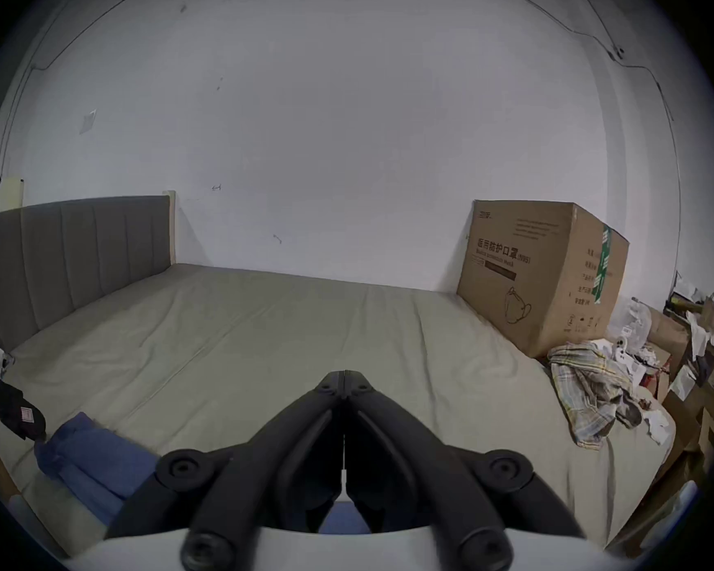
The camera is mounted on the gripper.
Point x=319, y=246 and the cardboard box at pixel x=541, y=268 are 0.893 m apart.
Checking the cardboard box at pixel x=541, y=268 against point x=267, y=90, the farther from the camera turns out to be point x=267, y=90.
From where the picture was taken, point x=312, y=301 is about 0.791 m away.
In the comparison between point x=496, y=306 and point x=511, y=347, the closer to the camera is point x=511, y=347.
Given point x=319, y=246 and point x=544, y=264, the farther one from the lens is point x=319, y=246.
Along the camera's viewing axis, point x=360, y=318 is 0.715 m out.
